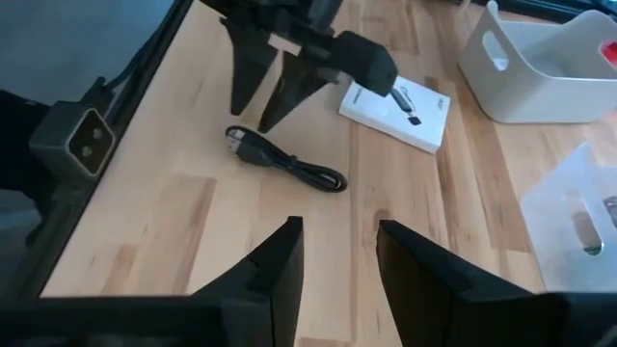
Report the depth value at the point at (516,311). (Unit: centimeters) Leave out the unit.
4.3
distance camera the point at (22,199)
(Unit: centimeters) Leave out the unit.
23.7
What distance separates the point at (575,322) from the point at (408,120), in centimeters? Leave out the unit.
31.5
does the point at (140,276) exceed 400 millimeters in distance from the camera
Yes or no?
No.
